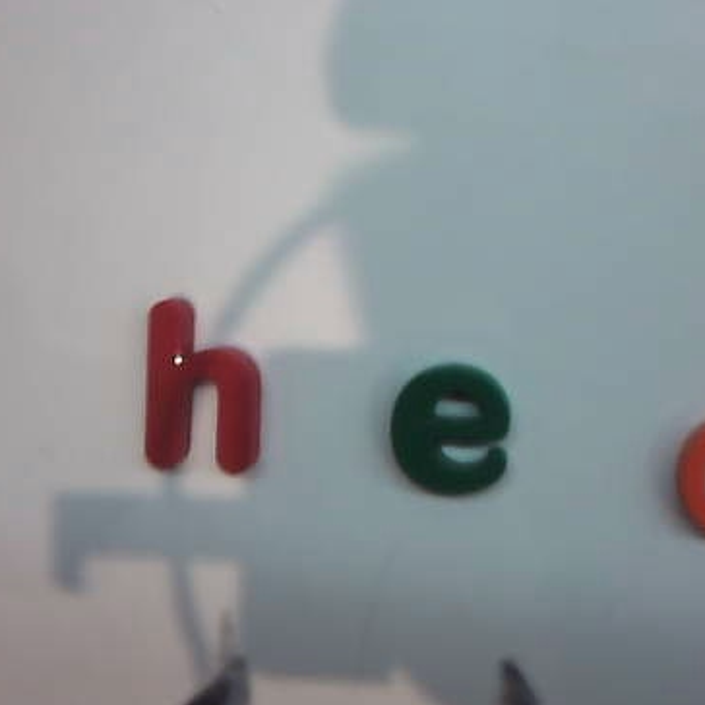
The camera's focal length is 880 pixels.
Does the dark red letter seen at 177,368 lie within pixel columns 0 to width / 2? yes
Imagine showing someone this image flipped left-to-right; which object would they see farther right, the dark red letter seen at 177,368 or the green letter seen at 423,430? the dark red letter
